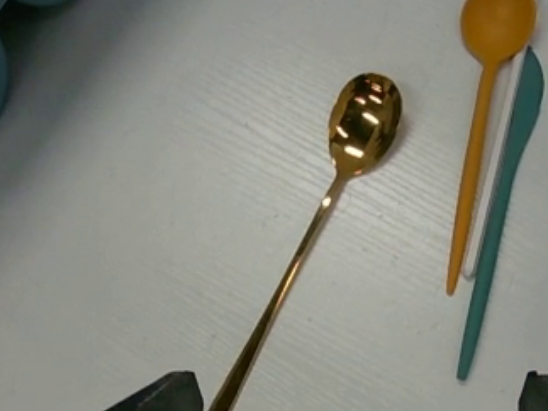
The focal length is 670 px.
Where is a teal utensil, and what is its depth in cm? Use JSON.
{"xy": [528, 92], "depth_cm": 36.3}
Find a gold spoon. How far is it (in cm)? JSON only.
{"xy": [367, 111], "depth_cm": 35.1}
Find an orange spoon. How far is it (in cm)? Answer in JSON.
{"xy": [499, 9], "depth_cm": 36.1}
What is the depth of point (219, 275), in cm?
36.9
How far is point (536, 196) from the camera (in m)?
0.35
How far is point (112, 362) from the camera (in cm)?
36.7
